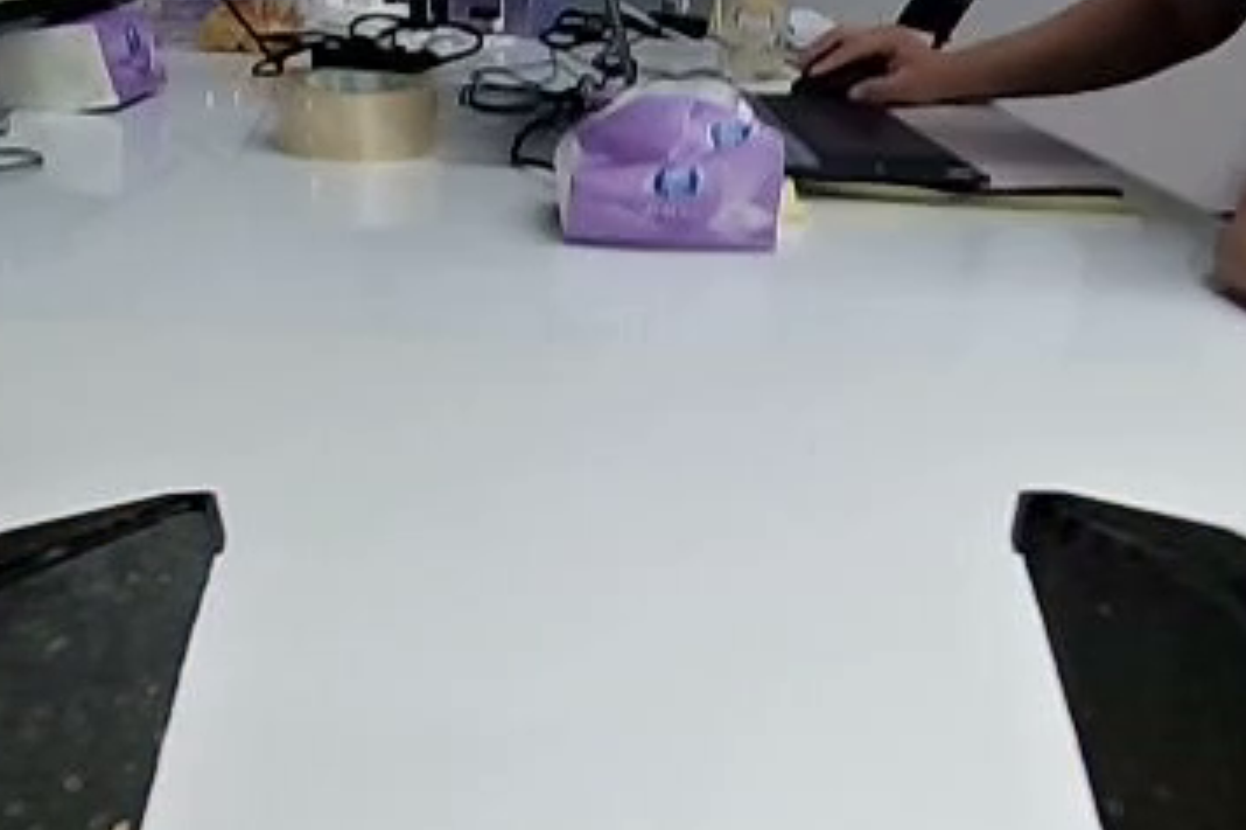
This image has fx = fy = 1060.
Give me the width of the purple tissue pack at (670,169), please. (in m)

0.119 m

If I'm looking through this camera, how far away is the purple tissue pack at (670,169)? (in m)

0.547 m

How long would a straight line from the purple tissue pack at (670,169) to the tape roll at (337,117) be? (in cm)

26.7 cm

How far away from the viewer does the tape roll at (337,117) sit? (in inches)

27.2 in

